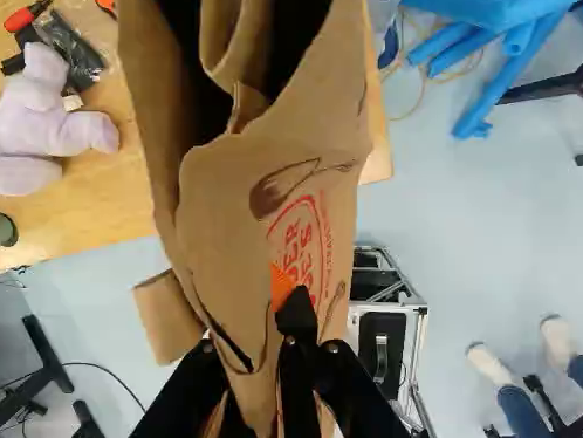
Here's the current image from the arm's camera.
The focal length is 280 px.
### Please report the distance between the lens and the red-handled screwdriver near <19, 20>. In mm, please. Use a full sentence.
Relative to the camera, the red-handled screwdriver near <19, 20> sits at a depth of 496 mm.

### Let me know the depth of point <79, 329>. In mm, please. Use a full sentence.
Measured from the camera, point <79, 329> is 1531 mm away.

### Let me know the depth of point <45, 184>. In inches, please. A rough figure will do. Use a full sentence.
The range from the camera to point <45, 184> is 21 in.

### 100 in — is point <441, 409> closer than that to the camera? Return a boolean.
True

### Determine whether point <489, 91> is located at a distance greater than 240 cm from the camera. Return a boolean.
False

